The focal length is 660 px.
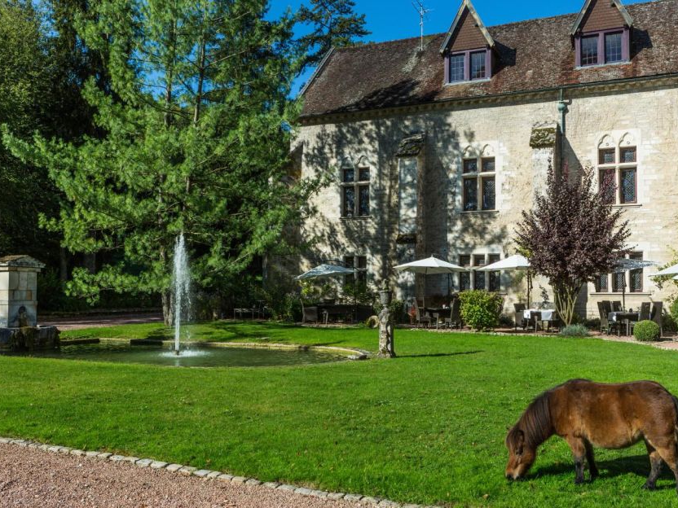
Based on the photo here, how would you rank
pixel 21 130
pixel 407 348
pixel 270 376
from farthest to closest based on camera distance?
pixel 21 130, pixel 407 348, pixel 270 376

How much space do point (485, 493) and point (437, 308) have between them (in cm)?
1882

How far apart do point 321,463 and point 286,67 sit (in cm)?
2095

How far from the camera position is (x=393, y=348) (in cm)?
1525

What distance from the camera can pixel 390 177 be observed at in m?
28.8

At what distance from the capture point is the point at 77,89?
1397 inches

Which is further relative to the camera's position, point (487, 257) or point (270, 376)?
point (487, 257)

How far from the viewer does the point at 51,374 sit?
11751mm

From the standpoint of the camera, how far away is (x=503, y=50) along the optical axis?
2806cm

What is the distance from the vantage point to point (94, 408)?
28.7 feet

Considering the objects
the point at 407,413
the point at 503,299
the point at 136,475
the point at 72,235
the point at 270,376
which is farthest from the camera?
the point at 503,299

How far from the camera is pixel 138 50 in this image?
22859mm

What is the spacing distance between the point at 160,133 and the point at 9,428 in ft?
47.7

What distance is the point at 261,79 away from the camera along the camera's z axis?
24055mm

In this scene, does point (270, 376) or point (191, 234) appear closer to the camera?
point (270, 376)

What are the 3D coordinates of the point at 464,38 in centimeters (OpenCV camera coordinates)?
(531, -908, 2762)

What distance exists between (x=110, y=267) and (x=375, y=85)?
14872mm

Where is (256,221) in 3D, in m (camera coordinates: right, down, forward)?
(-2.81, -1.12, 22.66)

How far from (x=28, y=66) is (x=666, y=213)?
101 ft

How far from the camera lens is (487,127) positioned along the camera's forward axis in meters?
26.9

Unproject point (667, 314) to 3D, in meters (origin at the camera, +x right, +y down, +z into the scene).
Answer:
(11.60, 2.14, 22.80)

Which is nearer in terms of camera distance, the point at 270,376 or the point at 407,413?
the point at 407,413

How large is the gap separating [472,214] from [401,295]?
14.7 feet
